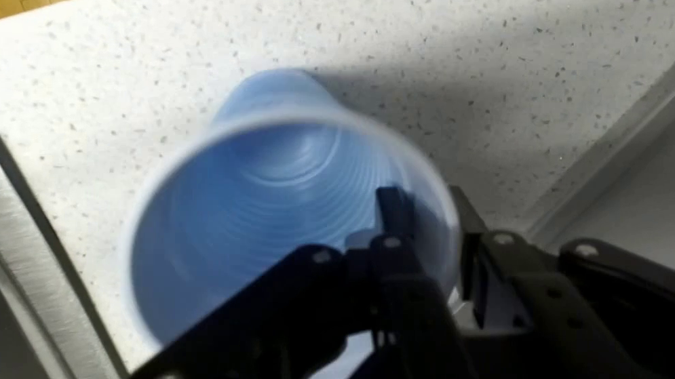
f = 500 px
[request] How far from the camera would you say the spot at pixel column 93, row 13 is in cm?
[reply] 22.2 cm.
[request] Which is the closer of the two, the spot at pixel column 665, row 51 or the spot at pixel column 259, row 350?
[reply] The spot at pixel column 259, row 350.
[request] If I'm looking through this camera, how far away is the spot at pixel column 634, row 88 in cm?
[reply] 24.1 cm.
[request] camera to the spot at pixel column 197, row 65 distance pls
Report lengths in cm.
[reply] 23.2 cm.
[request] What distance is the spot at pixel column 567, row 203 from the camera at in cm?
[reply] 24.6 cm.
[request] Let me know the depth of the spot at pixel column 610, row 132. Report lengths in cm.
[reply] 24.8 cm.
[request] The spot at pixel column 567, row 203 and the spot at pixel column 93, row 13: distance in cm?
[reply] 24.3 cm.
